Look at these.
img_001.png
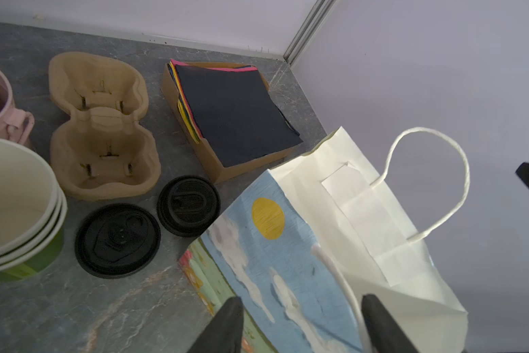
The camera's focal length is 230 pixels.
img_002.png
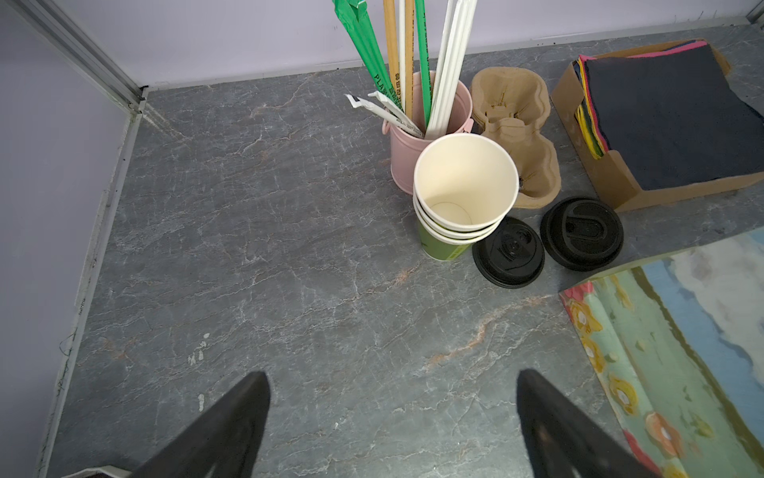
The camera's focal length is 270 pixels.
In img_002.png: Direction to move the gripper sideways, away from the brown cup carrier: left.
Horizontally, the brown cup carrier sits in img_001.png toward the left.
